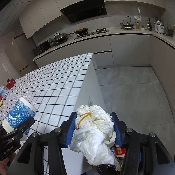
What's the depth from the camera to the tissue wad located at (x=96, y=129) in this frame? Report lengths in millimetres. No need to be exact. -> 77 mm.
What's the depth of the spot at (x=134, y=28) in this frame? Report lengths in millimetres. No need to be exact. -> 1228 mm.
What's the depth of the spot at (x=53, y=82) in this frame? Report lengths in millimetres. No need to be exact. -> 393 mm.
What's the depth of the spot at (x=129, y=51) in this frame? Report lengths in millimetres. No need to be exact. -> 1372 mm.
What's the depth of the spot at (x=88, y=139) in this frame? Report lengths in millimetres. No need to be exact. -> 68 mm.
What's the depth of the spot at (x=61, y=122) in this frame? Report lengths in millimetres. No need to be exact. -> 220 mm.
